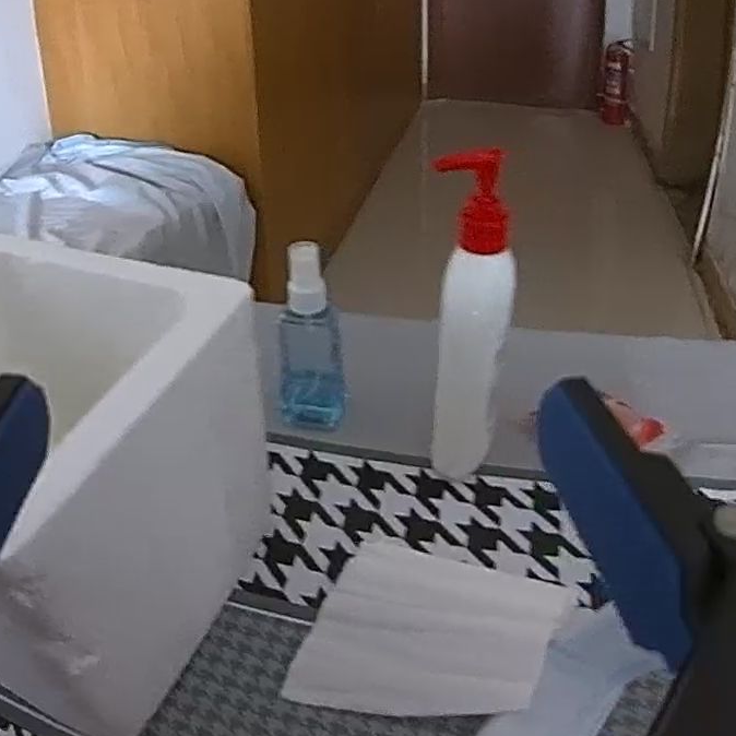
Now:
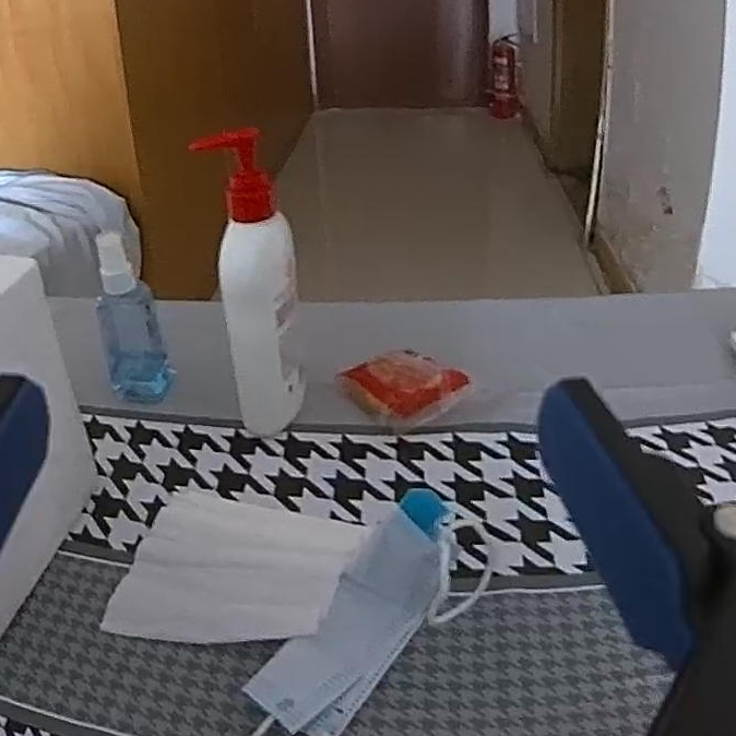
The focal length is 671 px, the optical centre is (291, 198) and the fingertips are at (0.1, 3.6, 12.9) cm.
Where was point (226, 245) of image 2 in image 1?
[453, 274]
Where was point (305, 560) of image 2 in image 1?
[510, 626]
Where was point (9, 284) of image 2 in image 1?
[216, 313]
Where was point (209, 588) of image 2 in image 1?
[406, 653]
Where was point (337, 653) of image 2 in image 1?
[543, 728]
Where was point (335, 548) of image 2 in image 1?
[541, 613]
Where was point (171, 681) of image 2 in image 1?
out of view
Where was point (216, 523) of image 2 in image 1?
[412, 579]
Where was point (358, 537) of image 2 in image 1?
[562, 601]
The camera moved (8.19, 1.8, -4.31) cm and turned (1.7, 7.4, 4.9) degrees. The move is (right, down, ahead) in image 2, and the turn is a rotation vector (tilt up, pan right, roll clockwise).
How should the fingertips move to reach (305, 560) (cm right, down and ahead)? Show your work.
Match in image 1: (510, 626)
Lens distortion: too large to triangulate
Depth ~ 31.4 cm
Right of the camera ~ 0.7 cm
Down from the camera ~ 18.9 cm
From the fingertips = (right, down, depth) - fingertips = (0.7, 18.9, 31.4) - (0.1, 3.6, 12.9) = (0.6, 15.3, 18.5) cm
Would the fingertips close on that exact spot? no
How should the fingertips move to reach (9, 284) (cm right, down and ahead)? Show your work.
Match in image 1: (216, 313)
Lens distortion: too large to triangulate
Depth ~ 30.9 cm
Right of the camera ~ -14.0 cm
Down from the camera ~ 4.2 cm
From the fingertips = (right, down, depth) - fingertips = (-14.0, 4.2, 30.9) - (0.1, 3.6, 12.9) = (-14.1, 0.6, 18.0) cm
Would the fingertips close on that exact spot? no
